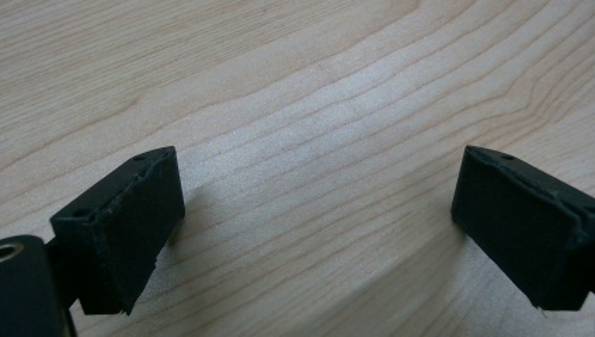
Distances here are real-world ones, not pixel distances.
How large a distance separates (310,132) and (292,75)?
27 mm

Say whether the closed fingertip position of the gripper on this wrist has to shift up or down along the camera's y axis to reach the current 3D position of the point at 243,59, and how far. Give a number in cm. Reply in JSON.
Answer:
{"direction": "up", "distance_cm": 4.0}

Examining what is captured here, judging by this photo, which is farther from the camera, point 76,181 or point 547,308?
point 76,181

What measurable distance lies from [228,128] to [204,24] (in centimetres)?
5.4

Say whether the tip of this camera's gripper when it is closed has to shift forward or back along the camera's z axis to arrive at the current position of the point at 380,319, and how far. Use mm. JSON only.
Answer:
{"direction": "back", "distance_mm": 21}

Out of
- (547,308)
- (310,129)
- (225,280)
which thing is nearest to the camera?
(547,308)

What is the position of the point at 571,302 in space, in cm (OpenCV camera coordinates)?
(5.7, 2.8, 6.3)

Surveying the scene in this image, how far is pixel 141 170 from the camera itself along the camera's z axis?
7.2 cm

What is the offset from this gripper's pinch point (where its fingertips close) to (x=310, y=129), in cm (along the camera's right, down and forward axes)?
(0.0, -1.0, 0.4)

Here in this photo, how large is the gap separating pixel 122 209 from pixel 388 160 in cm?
8.2

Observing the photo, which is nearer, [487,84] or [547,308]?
[547,308]

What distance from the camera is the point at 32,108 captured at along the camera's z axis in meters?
0.113

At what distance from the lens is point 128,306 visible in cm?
6.4

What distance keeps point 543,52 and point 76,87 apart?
0.191 meters

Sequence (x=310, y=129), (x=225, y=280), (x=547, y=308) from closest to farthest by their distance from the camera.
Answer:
(x=547, y=308), (x=225, y=280), (x=310, y=129)

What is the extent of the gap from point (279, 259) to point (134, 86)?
0.286 feet

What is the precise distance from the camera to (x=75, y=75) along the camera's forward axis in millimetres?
120

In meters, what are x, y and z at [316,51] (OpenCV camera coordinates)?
(0.008, -0.049, 0.126)

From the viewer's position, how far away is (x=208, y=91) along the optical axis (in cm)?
11.8

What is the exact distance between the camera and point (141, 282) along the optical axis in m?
0.068

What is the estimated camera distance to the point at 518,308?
8.9 centimetres

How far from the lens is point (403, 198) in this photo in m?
0.101

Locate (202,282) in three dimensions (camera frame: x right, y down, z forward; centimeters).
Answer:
(-2.8, 3.4, 9.1)

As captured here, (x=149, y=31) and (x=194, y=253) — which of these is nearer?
(x=194, y=253)

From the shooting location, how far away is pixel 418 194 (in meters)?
0.102

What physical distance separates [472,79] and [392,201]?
64 millimetres

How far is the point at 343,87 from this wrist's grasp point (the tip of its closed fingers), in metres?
0.032
